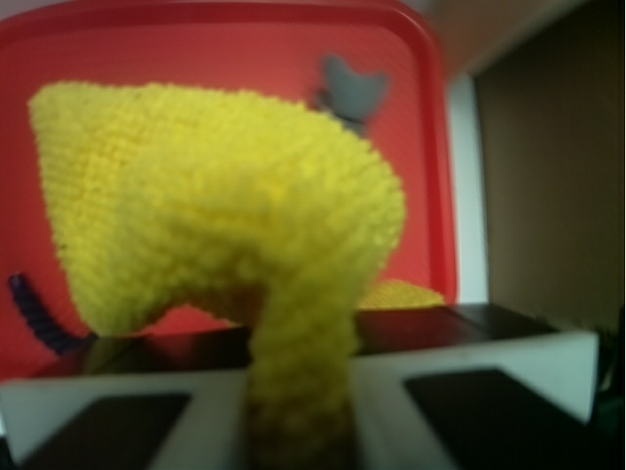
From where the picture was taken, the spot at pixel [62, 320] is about 24cm away.
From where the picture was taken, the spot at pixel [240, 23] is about 25cm away.
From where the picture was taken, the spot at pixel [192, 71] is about 24cm away.
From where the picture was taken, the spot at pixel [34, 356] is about 24cm away.
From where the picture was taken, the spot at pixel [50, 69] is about 23cm away.
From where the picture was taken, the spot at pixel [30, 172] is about 23cm away.
